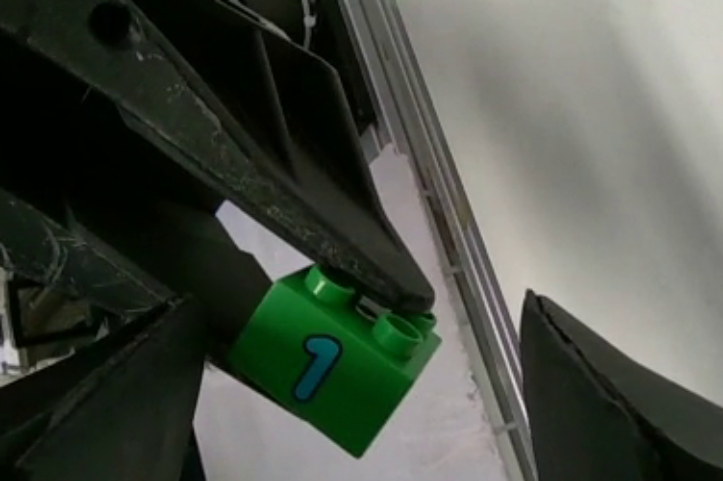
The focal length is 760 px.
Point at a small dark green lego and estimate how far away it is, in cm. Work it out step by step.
Position in the image: (337, 366)
Endpoints: (264, 298), (404, 393)
Size in the image = √((404 − 264)² + (393 − 298)²) = 169 px
Physical size ≈ 3.1 cm
Depth = focal length × physical size / size in the image = 760 × 3.1 / 169 = 13.9 cm
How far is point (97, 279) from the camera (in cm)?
15.5
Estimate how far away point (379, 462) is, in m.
0.534
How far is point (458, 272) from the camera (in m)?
0.438
